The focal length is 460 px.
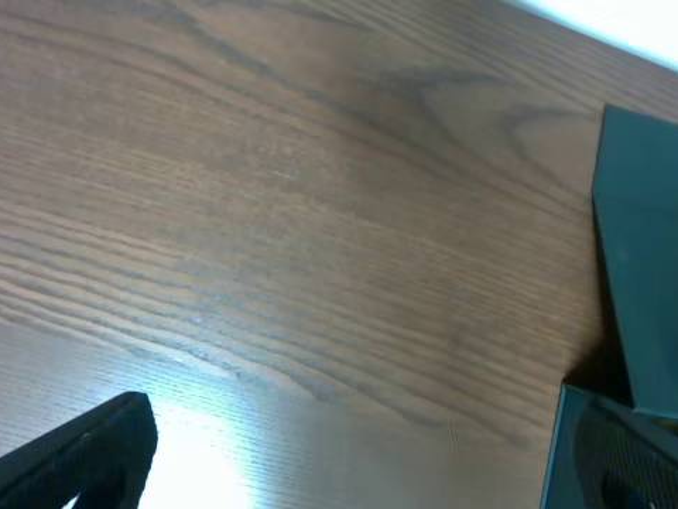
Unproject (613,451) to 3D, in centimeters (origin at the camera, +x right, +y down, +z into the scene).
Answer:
(4.9, 3.5, 7.9)

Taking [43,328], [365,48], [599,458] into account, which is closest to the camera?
[599,458]

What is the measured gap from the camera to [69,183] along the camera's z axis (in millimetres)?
336

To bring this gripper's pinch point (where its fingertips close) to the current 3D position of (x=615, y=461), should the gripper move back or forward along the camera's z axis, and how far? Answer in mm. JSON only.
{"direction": "back", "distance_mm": 17}

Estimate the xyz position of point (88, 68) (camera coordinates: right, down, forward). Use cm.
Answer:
(-18.2, -13.5, 34.0)

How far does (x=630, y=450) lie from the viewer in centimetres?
7.3

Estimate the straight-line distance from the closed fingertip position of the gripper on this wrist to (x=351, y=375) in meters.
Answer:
0.265

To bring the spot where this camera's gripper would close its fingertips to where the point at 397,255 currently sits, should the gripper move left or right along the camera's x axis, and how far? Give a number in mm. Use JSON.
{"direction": "right", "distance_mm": 43}

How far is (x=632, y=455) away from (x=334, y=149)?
12.29 inches

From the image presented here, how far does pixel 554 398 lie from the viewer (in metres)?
0.372

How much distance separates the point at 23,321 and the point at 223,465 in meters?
0.174

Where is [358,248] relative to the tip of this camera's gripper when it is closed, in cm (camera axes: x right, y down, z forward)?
(1.2, -3.9, 26.3)

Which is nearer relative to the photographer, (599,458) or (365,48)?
(599,458)

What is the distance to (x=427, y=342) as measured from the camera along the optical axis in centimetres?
36.1

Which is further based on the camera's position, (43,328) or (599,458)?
(43,328)

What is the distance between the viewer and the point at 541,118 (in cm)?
38.0

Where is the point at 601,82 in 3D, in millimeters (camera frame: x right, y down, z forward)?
(229, -150, 388)

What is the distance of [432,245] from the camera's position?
365mm

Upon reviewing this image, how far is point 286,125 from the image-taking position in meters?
0.355

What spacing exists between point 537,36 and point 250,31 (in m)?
0.239

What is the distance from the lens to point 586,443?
3.46 inches

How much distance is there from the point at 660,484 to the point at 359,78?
0.345m

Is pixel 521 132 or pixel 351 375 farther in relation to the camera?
pixel 521 132

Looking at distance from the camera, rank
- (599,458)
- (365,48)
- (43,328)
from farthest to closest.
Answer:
(365,48), (43,328), (599,458)

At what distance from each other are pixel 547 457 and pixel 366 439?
154 millimetres

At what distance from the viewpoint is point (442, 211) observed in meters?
0.367

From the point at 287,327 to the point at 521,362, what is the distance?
0.634 feet
